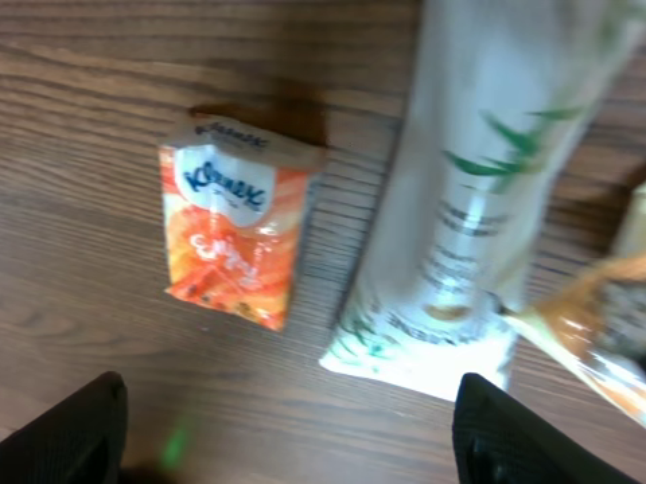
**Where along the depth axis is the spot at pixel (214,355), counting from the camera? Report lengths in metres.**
Approx. 0.243 m.

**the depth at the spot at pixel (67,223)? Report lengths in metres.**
Approx. 0.209 m.

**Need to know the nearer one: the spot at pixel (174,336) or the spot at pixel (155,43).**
The spot at pixel (155,43).

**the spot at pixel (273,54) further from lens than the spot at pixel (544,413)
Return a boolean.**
False

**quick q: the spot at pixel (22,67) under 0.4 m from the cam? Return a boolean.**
True

